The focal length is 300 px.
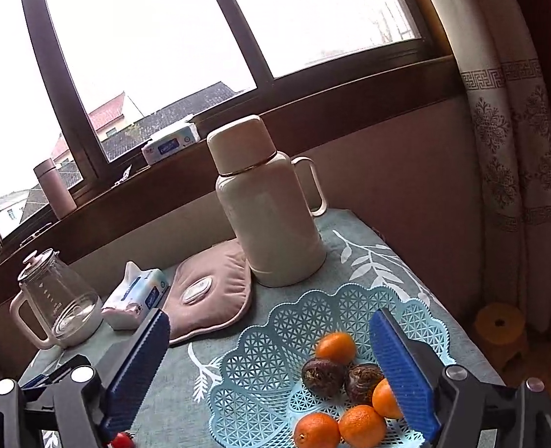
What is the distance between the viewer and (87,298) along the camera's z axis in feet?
1.822

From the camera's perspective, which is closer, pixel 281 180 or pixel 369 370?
pixel 369 370

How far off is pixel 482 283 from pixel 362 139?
28.04 inches

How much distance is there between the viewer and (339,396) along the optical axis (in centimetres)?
25.0

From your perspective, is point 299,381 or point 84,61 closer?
point 299,381

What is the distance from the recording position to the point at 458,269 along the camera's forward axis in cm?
86.0

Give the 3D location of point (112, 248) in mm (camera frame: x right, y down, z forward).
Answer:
(-414, 60, 689)

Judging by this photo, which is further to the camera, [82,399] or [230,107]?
[230,107]

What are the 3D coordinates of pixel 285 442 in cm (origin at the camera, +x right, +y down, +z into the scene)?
(1.1, 19.6, 22.0)

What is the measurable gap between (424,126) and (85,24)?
1.007m

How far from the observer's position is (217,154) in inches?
16.16

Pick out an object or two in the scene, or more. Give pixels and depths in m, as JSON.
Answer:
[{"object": "blue basket", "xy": [271, 369], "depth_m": 0.295}]

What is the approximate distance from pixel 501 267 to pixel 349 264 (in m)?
0.721

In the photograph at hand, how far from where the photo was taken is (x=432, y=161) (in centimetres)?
73.0

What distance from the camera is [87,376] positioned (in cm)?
6.5

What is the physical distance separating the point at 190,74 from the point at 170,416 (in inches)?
30.54

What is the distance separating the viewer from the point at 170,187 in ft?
2.176

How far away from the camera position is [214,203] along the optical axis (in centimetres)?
69.1
